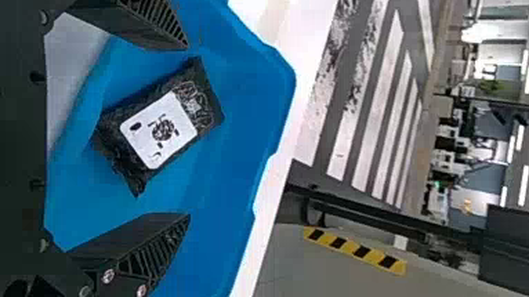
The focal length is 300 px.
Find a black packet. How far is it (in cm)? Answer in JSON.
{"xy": [154, 126], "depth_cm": 29.4}
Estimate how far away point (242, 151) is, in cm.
41.0
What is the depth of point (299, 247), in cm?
236.7
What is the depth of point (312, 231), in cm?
237.3
